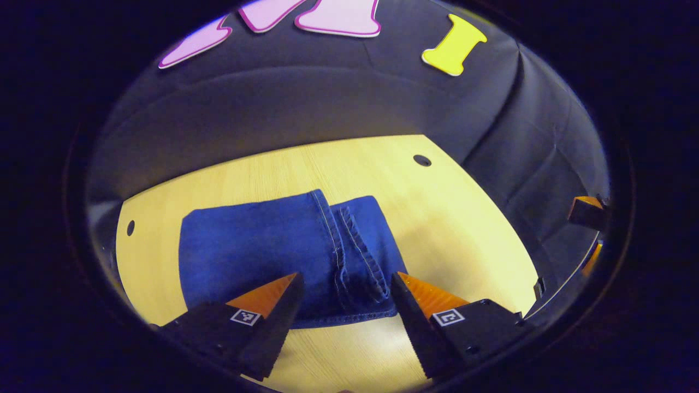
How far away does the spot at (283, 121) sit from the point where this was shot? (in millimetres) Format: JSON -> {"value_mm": 247}
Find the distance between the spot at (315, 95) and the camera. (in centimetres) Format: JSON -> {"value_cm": 22.0}
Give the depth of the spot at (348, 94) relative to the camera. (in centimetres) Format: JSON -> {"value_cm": 23.9}
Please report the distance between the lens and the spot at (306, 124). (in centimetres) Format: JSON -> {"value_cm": 27.5}
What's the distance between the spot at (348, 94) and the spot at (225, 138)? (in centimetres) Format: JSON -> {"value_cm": 21.7}
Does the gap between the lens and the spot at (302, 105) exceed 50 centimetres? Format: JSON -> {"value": false}
